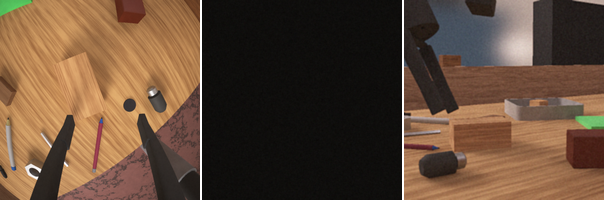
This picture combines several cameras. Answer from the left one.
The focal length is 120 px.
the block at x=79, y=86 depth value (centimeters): 14.2
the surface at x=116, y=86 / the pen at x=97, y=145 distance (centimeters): 10.3
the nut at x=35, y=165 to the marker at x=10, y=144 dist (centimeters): 6.5
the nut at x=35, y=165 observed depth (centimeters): 16.9
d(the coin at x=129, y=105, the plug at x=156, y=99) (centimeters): 4.6
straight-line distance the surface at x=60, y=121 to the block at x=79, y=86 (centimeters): 7.6
